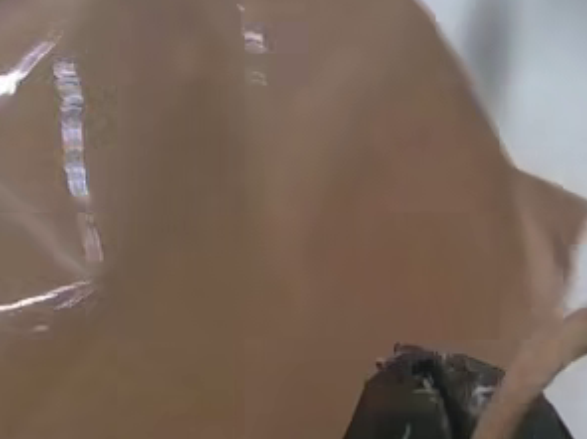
Which of the spot at column 552, row 203 and the spot at column 486, row 18 is the camera farther from? The spot at column 486, row 18.
Give an estimate of the distance between the spot at column 514, row 400 and the spot at column 562, row 155. (Unit: inches) 6.1 in.
The spot at column 564, row 205 — depth? (Unit: inches) 7.9 in.
